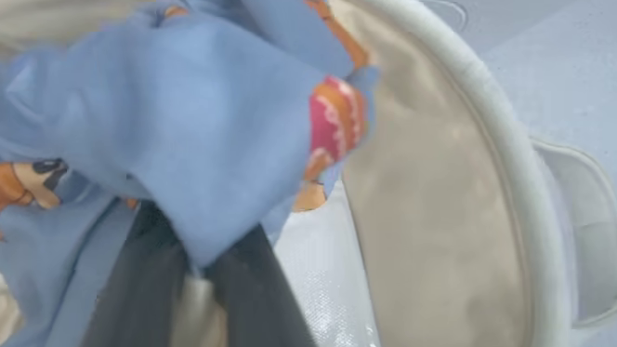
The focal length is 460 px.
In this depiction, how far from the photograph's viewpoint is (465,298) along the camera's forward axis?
0.20m

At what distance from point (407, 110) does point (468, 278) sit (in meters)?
0.07

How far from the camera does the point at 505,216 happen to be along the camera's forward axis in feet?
0.64

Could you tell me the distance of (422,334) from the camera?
0.710ft

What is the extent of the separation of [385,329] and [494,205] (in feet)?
0.26

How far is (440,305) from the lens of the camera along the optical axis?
210mm

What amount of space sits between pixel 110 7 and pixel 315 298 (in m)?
0.17

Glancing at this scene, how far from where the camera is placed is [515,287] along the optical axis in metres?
0.19

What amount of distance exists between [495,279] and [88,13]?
0.19m

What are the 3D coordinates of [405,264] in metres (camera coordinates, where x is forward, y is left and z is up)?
(0.225, -0.042, -0.040)

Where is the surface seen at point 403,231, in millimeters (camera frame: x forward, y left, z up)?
(226, -41, -26)

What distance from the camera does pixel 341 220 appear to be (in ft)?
0.83

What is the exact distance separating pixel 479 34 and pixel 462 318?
184 mm

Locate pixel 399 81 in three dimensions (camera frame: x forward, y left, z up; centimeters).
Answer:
(20.3, -3.7, 3.9)

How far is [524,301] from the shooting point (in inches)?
7.35

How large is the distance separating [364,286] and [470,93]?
0.351ft

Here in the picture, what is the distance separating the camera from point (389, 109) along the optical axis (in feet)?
0.70

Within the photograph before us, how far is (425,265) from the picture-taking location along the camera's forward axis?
0.22 m
